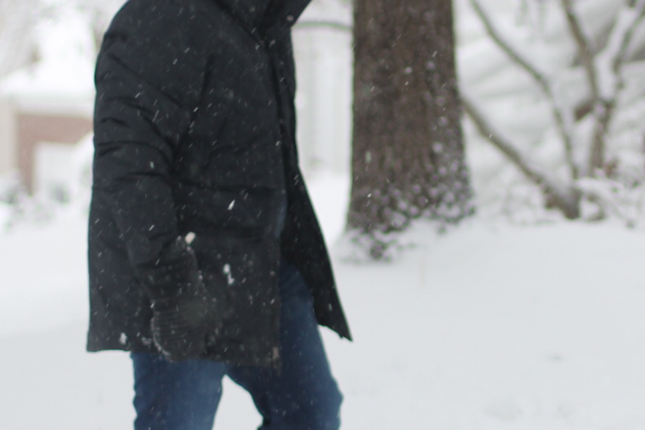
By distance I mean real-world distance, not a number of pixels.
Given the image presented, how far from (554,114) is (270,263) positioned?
24.1 ft

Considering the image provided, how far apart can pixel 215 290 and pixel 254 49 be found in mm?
602

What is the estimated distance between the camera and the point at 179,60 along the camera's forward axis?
2.61m

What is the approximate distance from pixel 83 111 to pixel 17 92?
1987 millimetres

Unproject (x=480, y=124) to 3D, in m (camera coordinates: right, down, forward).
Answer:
(1.24, -0.71, 8.79)

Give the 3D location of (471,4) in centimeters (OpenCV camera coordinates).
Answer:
(124, -174, 936)

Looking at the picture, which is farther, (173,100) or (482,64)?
(482,64)

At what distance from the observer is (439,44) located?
18.7 feet

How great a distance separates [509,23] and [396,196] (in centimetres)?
574

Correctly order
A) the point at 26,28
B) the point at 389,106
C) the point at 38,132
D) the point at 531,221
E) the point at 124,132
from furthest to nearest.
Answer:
the point at 38,132, the point at 26,28, the point at 531,221, the point at 389,106, the point at 124,132

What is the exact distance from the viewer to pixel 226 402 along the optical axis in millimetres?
4280

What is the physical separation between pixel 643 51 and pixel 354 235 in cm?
685

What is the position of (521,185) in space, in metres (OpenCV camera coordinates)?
(1.64, -0.25, 9.18)

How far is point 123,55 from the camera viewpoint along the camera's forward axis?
2597 mm

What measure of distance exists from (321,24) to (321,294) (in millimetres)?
6246

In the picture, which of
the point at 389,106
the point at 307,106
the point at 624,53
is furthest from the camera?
the point at 307,106

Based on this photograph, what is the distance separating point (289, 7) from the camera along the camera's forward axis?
287 centimetres

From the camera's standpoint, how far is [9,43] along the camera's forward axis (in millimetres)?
15567

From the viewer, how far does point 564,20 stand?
10192mm

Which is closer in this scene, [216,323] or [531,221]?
[216,323]

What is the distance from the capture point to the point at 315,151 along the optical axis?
19039mm

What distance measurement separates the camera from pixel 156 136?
2569 mm

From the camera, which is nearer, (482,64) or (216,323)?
(216,323)
